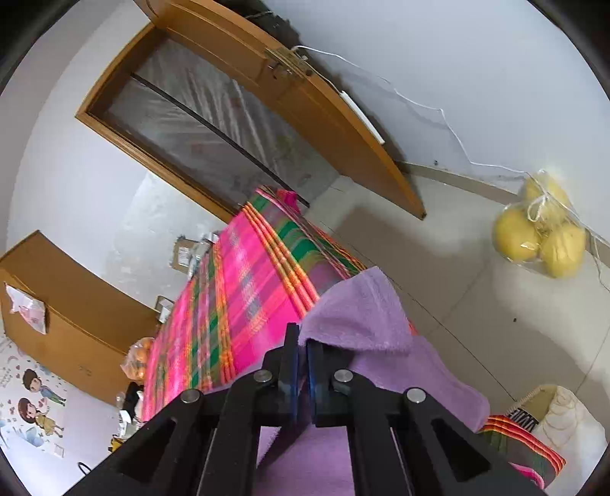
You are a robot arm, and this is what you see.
pixel 244,264 distance from lens:
16 inches
less depth (pixel 116,248 vs pixel 346,139):
Pixel 346,139
pixel 196,201 vs pixel 461,208 nearer:
Pixel 461,208
pixel 257,174 to pixel 436,189 depth separation:
26 inches
